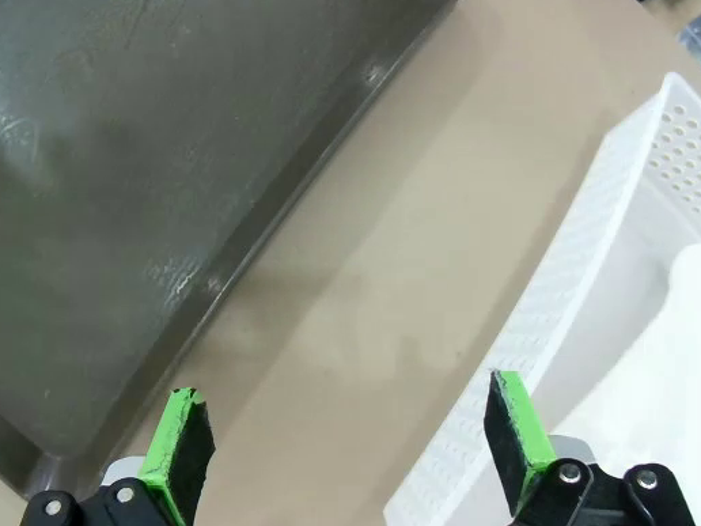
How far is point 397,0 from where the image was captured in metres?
0.27

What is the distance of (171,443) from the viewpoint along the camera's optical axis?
10.3 centimetres

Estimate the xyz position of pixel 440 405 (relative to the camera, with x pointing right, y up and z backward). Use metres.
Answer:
(0.048, -0.075, -0.251)

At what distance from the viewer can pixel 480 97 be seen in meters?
0.28

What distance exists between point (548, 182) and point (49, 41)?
12.24 inches

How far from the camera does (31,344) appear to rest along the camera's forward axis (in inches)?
8.65

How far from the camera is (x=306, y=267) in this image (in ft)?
0.81

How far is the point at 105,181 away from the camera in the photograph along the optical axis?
0.23 m

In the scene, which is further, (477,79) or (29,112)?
(477,79)

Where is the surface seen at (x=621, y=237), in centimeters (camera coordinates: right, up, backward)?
(17.1, 1.8, -27.9)

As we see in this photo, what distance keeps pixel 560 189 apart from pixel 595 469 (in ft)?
0.72

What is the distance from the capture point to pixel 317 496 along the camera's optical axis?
0.24 meters

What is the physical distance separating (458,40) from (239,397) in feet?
0.79

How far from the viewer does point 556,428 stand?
0.841 ft

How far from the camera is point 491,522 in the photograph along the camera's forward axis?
9.72 inches

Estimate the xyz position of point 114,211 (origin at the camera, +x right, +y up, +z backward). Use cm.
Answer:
(-12.1, 2.7, -23.3)

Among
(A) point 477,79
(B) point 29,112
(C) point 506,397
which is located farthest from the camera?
(A) point 477,79

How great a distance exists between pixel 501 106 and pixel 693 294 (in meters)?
0.16

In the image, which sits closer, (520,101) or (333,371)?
(333,371)

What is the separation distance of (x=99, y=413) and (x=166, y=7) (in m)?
0.23

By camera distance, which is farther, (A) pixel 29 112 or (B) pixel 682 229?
(B) pixel 682 229

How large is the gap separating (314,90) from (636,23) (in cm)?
26.7

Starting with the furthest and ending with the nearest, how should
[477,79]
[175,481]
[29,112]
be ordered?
[477,79] > [29,112] > [175,481]
